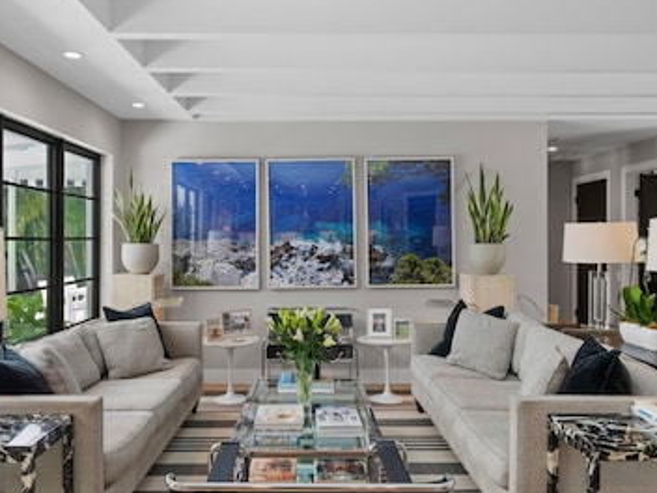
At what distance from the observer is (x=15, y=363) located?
9.20 feet

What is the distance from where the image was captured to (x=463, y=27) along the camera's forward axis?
10.7ft

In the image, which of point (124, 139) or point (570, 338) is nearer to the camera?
point (570, 338)

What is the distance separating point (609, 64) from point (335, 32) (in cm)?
190

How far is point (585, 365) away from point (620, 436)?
520 millimetres

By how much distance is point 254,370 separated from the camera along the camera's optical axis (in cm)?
592

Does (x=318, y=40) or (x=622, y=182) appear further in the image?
(x=622, y=182)

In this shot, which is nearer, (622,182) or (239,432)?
(239,432)

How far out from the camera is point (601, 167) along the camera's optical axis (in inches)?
311

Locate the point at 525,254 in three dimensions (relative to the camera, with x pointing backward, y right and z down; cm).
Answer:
(-600, 184, 8)

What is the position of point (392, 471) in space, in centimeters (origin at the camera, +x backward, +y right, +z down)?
(-220, 22, 77)

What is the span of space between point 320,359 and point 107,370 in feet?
4.75

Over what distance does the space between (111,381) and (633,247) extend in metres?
3.52

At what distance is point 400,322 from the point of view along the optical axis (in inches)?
232

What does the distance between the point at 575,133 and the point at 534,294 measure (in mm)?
1778

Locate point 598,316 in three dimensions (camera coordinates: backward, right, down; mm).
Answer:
(-4912, 2060, 535)

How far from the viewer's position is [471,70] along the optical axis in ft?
13.2

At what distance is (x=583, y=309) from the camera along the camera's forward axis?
27.1 ft

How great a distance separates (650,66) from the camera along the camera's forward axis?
4000 millimetres

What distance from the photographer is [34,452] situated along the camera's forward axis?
2181 millimetres

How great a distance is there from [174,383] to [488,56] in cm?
285

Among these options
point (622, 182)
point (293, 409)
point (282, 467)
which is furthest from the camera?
point (622, 182)

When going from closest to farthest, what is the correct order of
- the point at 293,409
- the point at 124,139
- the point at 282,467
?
the point at 282,467
the point at 293,409
the point at 124,139
